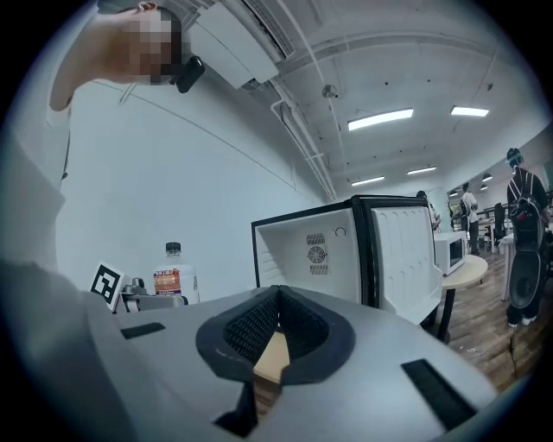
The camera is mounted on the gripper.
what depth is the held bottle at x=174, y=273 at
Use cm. roughly 17.8cm
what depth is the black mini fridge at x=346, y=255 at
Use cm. roughly 51.8cm
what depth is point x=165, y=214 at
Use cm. roughly 64.5cm
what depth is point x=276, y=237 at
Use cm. roughly 64.3cm
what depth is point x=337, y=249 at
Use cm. roughly 54.6cm
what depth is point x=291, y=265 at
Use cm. roughly 67.1cm
